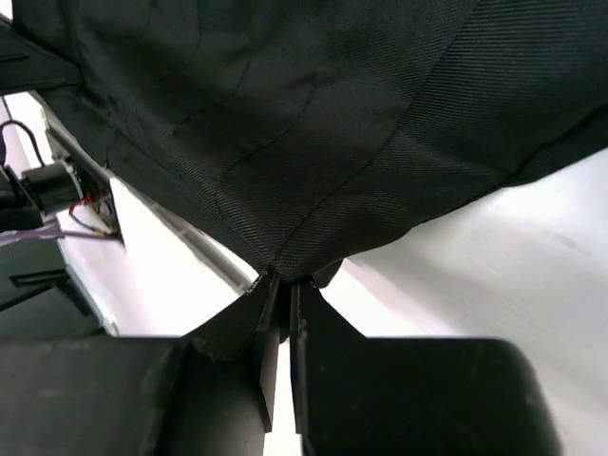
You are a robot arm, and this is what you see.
Q: how far is it point (243, 281) to the clothing seen at (286, 124)
A rough figure will do.
A: 190 mm
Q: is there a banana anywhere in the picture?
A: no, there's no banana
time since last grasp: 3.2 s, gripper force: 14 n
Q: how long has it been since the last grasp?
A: 3.2 seconds
Q: closer to camera: the clothing seen at (286, 124) or point (243, 281)?
A: the clothing seen at (286, 124)
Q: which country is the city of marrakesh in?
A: marrakesh is in morocco.
Q: Check: point (475, 221) nearer than 210 mm to camera? Return a boolean.
A: true
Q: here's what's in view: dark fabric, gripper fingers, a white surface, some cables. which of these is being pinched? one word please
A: fabric
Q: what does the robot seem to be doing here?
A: it seems to be gripping and moving a piece of dark cloth, maybe to fold it or lay it out.
